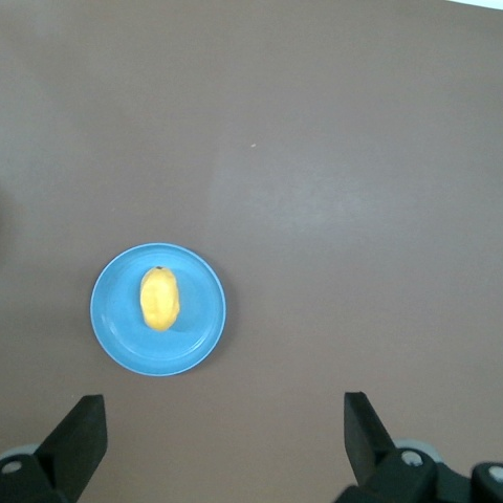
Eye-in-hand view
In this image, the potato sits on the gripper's left.
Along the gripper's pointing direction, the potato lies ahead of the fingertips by 389 mm.
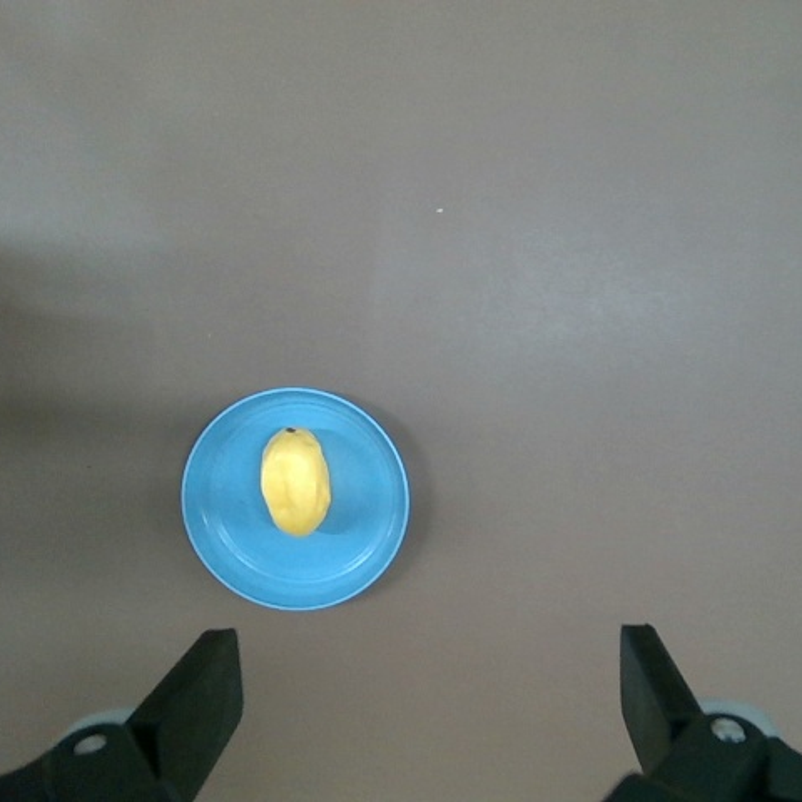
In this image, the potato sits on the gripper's left.
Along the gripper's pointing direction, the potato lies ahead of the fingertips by 355 mm.
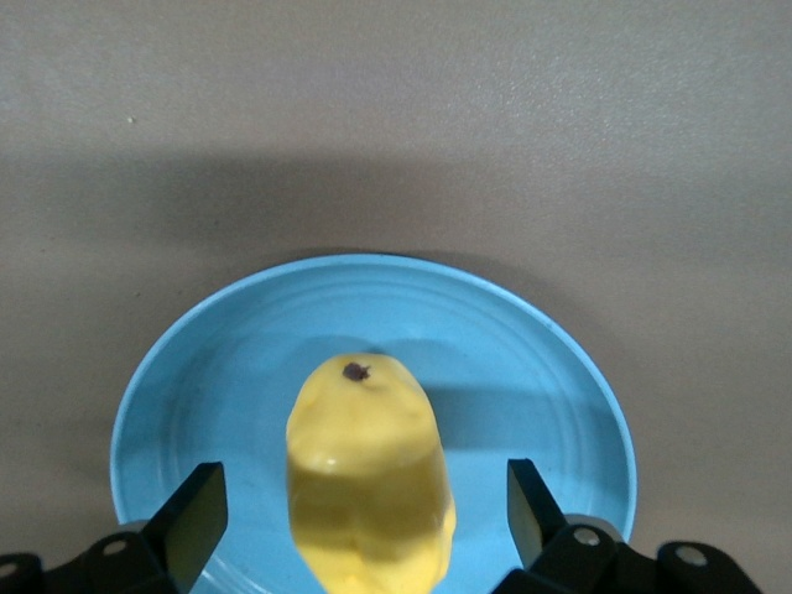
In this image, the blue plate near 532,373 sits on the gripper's right.
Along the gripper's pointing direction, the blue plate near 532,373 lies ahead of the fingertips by 16 mm.
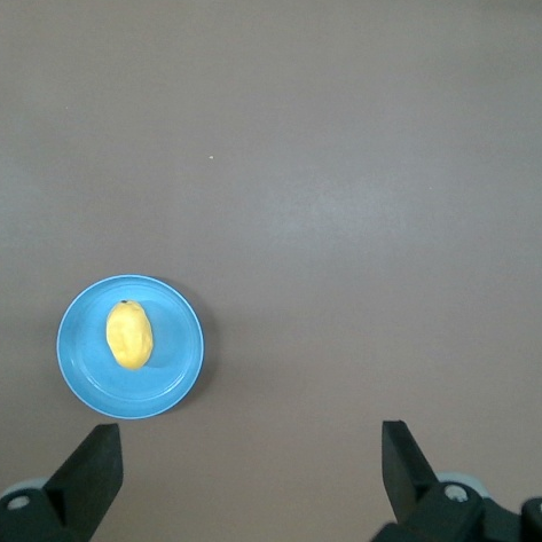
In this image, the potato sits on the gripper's left.
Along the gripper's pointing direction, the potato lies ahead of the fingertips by 394 mm.
